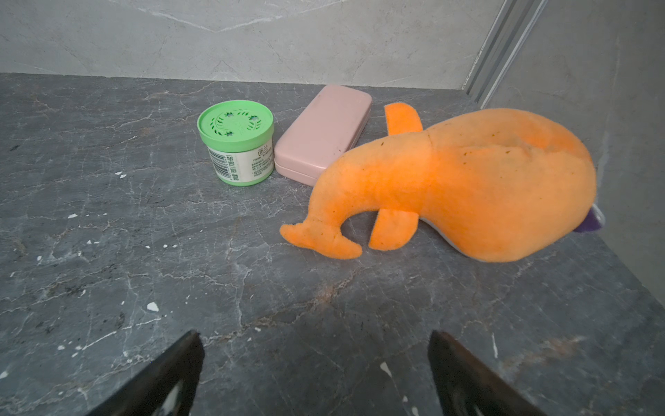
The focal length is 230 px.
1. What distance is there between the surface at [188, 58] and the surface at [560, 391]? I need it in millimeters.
approx. 529 millimeters
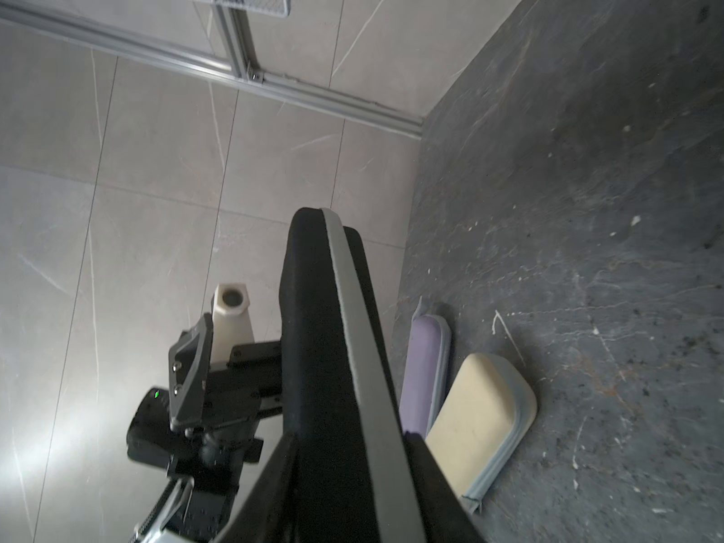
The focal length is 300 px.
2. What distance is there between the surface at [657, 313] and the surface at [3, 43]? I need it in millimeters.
approx. 1091 millimeters
